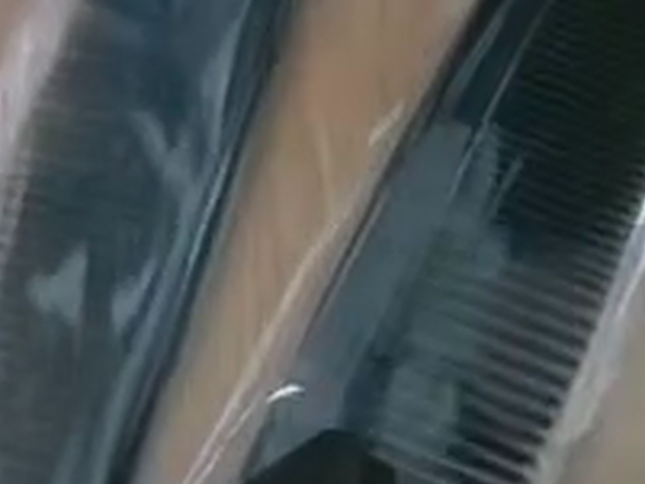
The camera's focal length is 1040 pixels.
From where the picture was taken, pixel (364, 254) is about 12.4 centimetres away.
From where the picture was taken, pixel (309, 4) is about 13.8 centimetres away.
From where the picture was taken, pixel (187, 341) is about 12.6 centimetres away.
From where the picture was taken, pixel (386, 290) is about 12.2 centimetres away.
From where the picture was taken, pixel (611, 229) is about 11.7 centimetres away.
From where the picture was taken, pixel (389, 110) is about 13.0 centimetres away.
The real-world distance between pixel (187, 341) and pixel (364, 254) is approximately 2.3 centimetres.
